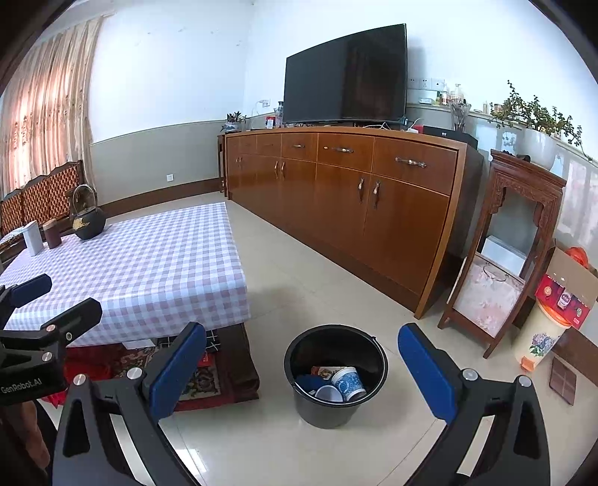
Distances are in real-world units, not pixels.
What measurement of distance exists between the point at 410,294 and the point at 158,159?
9.553 ft

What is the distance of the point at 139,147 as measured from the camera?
2000 millimetres

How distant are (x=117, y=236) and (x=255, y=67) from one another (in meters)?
2.751

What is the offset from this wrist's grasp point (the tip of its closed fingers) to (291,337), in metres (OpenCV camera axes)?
(-0.041, 0.269, 0.714)

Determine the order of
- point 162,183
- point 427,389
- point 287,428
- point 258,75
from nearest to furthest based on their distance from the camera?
point 427,389, point 287,428, point 258,75, point 162,183

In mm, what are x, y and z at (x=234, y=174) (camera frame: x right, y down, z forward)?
(-690, -859, 2198)

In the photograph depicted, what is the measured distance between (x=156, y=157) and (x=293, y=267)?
7.610 ft

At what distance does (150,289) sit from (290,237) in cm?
132.0

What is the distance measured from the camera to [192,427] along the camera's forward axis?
1.587ft

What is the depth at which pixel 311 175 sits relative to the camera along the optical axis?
1.275m

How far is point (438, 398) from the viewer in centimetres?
6.3

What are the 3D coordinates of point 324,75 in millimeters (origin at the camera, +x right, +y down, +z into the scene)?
(164, -1280, 1235)

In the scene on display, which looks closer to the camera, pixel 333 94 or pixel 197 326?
pixel 197 326

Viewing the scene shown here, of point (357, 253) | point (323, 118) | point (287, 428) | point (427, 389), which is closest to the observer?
point (427, 389)

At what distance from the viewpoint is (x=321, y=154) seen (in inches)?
45.50

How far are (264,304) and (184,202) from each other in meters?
2.128

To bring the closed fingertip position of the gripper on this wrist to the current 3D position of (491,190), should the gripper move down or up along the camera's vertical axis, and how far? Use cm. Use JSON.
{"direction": "up", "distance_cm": 26.6}

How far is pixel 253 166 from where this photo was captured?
181.6cm

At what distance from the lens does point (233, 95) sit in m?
2.371

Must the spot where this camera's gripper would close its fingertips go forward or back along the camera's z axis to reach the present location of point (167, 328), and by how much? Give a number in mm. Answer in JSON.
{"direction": "forward", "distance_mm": 241}

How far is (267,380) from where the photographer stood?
0.671m

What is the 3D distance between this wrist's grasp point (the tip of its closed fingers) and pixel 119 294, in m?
0.393

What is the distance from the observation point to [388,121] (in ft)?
3.339

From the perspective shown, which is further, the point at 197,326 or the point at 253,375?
the point at 253,375

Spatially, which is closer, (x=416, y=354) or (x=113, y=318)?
(x=416, y=354)

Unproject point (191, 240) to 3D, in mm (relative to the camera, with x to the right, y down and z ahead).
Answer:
(-272, -41, 522)

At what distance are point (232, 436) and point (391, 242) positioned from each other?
95.8 cm
